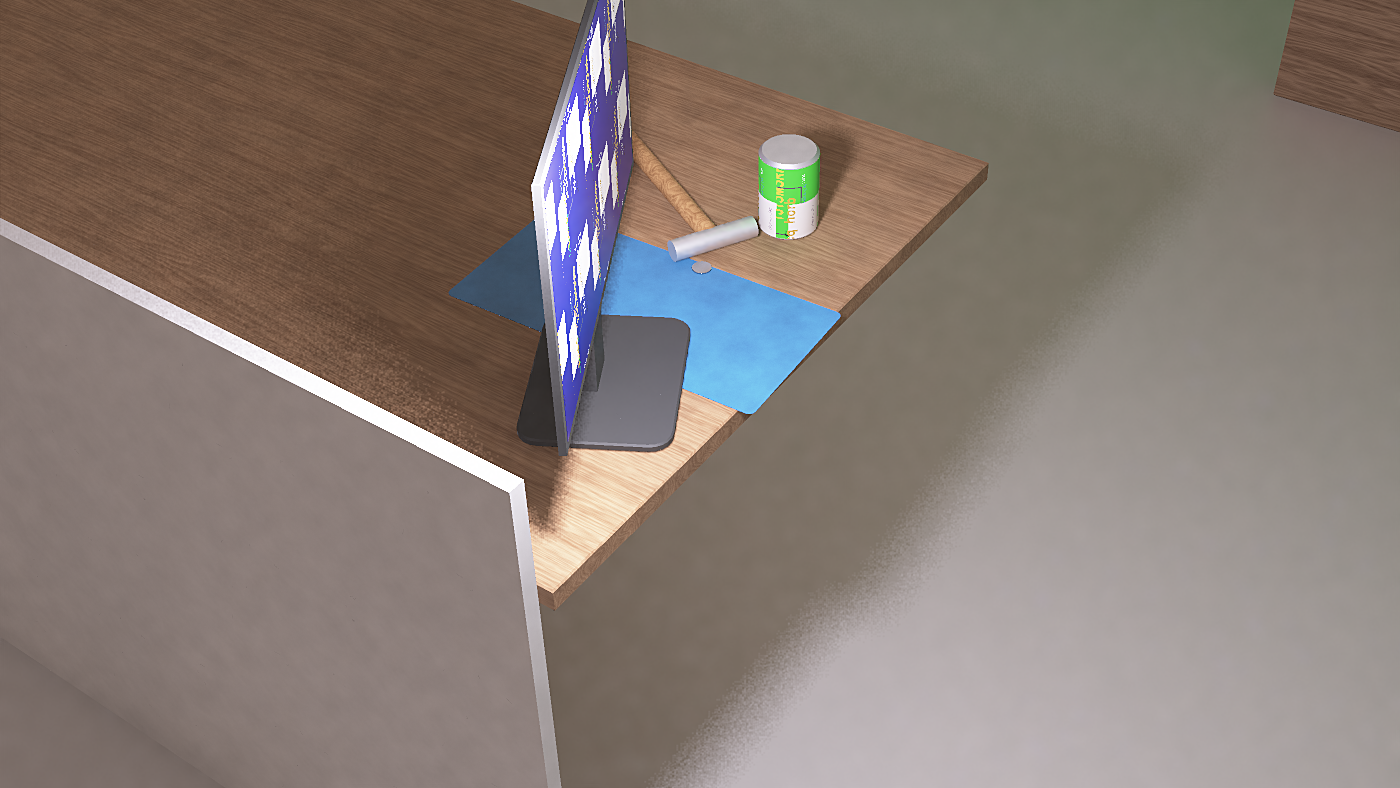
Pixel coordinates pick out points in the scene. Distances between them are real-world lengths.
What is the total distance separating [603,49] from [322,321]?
0.505m

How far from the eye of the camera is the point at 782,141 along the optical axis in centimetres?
205.4

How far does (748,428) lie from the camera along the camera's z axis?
2.925 metres

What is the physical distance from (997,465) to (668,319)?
3.451 feet

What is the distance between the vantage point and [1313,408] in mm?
2935

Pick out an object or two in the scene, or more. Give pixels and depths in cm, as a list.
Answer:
- can [788, 186]: 203.2 cm

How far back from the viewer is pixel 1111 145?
3.565 meters

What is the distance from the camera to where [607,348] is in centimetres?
192.2

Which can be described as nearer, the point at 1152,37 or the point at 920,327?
the point at 920,327

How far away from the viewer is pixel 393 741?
6.415 feet

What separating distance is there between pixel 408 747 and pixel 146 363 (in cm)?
52.3

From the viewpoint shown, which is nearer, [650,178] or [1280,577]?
[650,178]

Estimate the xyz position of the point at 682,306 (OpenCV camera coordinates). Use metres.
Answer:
(-0.020, -0.102, 1.993)

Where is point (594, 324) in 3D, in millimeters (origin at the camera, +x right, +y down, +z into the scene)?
(-108, -71, 1753)

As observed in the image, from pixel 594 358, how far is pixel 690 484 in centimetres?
101.2

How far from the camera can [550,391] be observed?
1868 mm

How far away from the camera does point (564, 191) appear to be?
1536 millimetres

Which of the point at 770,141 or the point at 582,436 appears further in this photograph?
the point at 770,141
